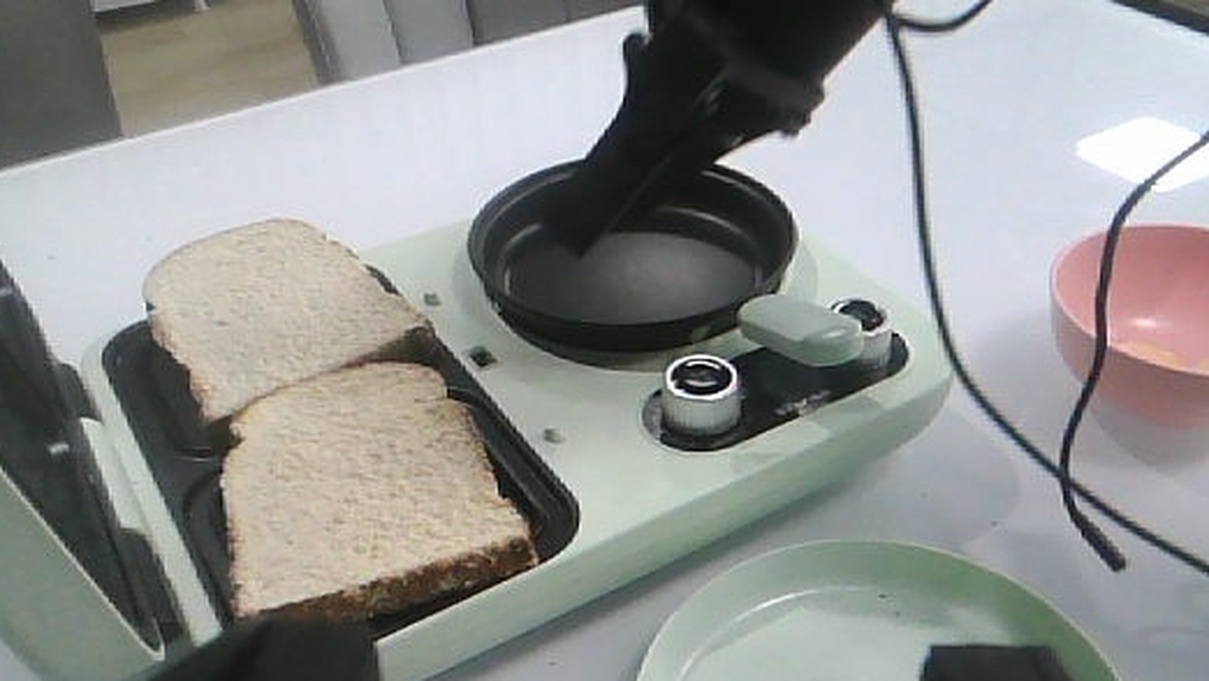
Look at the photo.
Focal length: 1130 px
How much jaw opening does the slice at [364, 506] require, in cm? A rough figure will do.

10

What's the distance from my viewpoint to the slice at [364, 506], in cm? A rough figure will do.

44

